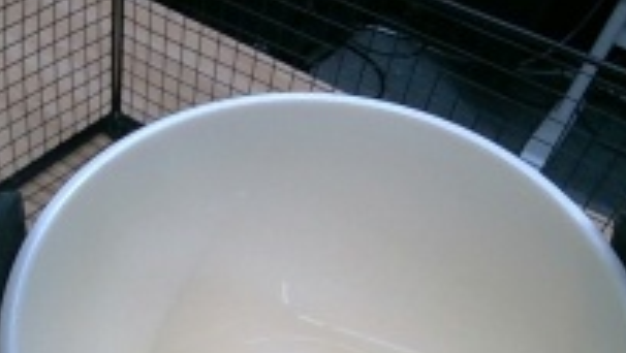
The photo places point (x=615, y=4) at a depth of 68 inches.
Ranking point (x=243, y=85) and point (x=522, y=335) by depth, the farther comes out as point (x=243, y=85).
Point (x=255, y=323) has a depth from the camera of 5 inches.
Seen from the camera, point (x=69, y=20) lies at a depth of 22 inches.
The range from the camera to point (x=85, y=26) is 21 inches.
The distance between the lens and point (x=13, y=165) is 16 inches.
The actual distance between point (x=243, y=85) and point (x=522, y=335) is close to 18 inches.
